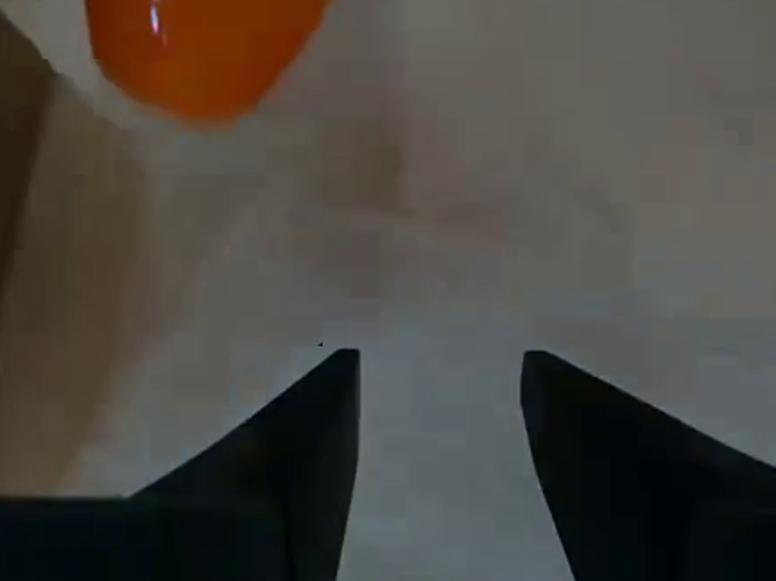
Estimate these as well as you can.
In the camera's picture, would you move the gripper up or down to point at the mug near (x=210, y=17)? up
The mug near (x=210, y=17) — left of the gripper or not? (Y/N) Y
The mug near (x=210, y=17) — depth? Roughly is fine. approximately 20 cm
